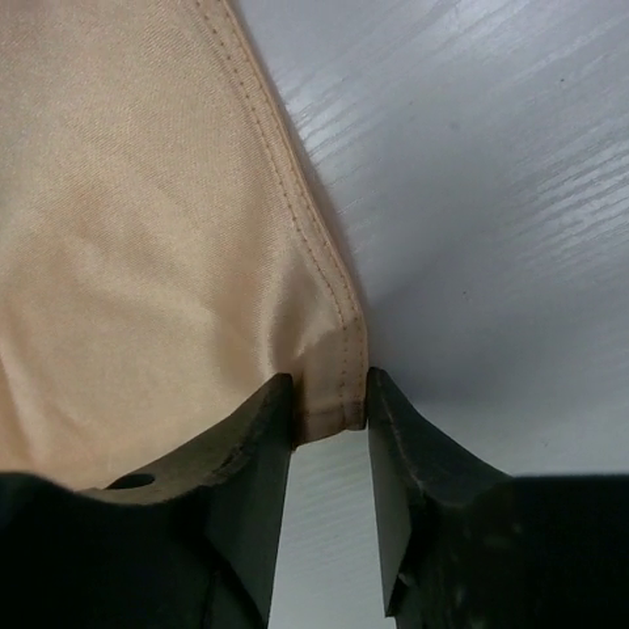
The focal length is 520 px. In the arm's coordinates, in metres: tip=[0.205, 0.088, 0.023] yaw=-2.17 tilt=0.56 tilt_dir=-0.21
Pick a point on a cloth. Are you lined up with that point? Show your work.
Cloth: pixel (134, 262)
Spot straight below the gripper: (330, 385)
Offset right in the picture ~ -0.055 m
Offset up in the picture ~ 0.035 m
Picture right, in the arm's axes = (cos(yaw), sin(yaw)) = (cos(-2.17), sin(-2.17)) = (-0.564, -0.826)
Picture up, in the arm's axes = (-sin(yaw), cos(yaw)) = (0.826, -0.564)
Move = offset right * picture right + offset up * picture up = -0.055 * (-0.564, -0.826) + 0.035 * (0.826, -0.564) = (0.060, 0.026) m
Goal = tip + move = (0.205, 0.088) + (0.060, 0.026) = (0.265, 0.114) m
Length of the move = sqrt(0.060**2 + 0.026**2) = 0.065 m
Lined up (within 0.02 m)? 0.065 >= 0.02, so no
